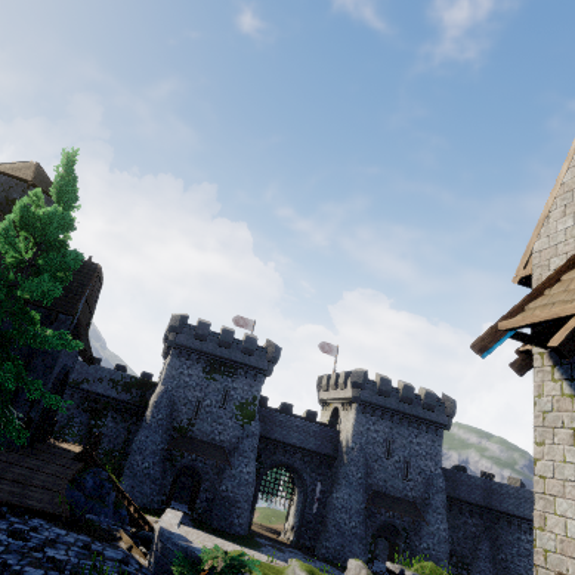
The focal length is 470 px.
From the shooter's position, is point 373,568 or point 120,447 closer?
point 120,447

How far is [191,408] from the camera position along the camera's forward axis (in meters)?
47.1

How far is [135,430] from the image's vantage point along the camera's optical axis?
47.9 metres

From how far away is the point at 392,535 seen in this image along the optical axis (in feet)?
169

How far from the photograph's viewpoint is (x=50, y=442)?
85.0 feet

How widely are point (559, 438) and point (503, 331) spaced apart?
131cm

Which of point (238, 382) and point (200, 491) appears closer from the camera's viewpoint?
point (200, 491)

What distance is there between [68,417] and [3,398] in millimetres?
37588

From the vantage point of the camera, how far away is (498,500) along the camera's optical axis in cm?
5447

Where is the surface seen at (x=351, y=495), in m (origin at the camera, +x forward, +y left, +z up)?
(49.34, -5.43, -19.25)

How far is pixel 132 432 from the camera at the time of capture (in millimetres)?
47830

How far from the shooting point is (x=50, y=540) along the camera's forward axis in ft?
31.5

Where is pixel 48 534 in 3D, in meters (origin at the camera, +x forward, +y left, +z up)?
(10.04, 5.03, -5.04)

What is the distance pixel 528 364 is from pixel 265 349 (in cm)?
4045

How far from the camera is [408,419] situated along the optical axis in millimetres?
53684

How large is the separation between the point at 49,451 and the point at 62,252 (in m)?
13.3

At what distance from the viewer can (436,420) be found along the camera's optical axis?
178 ft

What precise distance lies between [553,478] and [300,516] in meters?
49.2

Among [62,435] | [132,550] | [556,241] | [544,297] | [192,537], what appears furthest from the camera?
[62,435]

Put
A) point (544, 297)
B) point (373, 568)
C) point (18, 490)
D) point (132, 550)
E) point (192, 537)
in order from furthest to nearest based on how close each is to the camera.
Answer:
1. point (373, 568)
2. point (192, 537)
3. point (18, 490)
4. point (132, 550)
5. point (544, 297)

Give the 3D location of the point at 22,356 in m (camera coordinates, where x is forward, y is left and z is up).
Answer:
(20.75, 12.12, -3.12)

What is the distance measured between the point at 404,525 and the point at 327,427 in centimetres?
1079

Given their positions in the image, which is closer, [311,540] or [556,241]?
[556,241]
